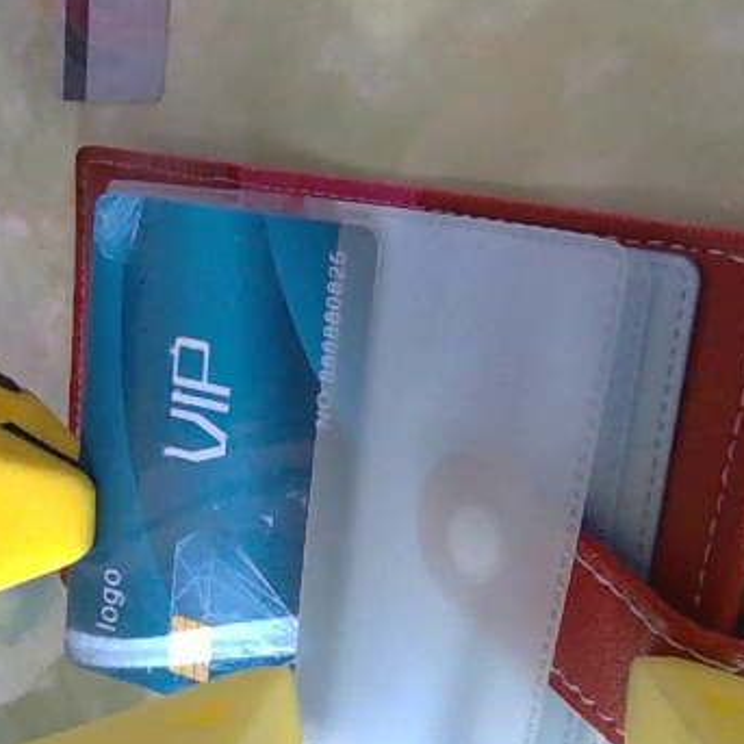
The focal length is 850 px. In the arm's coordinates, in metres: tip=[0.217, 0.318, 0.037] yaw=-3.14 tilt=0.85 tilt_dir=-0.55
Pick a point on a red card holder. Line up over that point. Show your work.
Red card holder: at (729, 393)
Where the gripper would land: (542, 667)
Gap right in the picture ≈ 0.023 m
Gap up in the picture ≈ 0.034 m
Picture right, in the arm's axes = (cos(yaw), sin(yaw)) = (cos(-3.14), sin(-3.14)) = (-1.000, -0.002)
Picture up, in the arm's axes = (-sin(yaw), cos(yaw)) = (0.002, -1.000)
Move = gap right × picture right + gap up × picture up = 0.023 × (-1.000, -0.002) + 0.034 × (0.002, -1.000) = (-0.023, -0.034) m
New position = tip + move = (0.217, 0.318) + (-0.023, -0.034) = (0.194, 0.284) m
Distance to move = √((-0.023)² + (-0.034)²) = 0.041 m
Lined up to begin with (within 0.02 m)? 0.041 ≥ 0.02, so no
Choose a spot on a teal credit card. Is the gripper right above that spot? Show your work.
Teal credit card: at (194, 469)
Where the gripper would land: (542, 667)
Gap right in the picture ≈ -0.065 m
Gap up in the picture ≈ 0.020 m
Picture right, in the arm's axes = (cos(yaw), sin(yaw)) = (cos(-3.14), sin(-3.14)) = (-1.000, -0.002)
Picture up, in the arm's axes = (-sin(yaw), cos(yaw)) = (0.002, -1.000)
Move = gap right × picture right + gap up × picture up = -0.065 × (-1.000, -0.002) + 0.020 × (0.002, -1.000) = (0.065, -0.020) m
New position = tip + move = (0.217, 0.318) + (0.065, -0.020) = (0.282, 0.298) m
Distance to move = √(0.065² + (-0.020)²) = 0.068 m
Lined up (within 0.02 m)? 0.068 ≥ 0.02, so no
